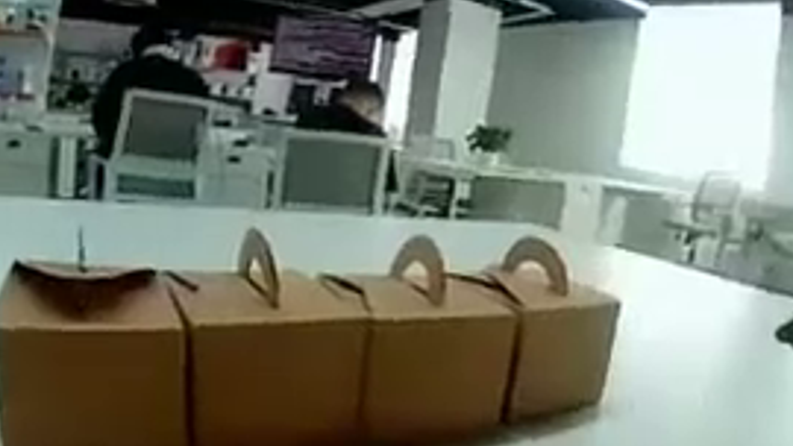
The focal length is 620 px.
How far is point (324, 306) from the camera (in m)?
0.33
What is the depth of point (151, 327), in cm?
24.8
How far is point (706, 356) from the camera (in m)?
0.60
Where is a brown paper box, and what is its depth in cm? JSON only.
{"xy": [442, 350], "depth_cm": 34.9}
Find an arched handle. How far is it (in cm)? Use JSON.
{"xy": [421, 253], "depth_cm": 39.4}
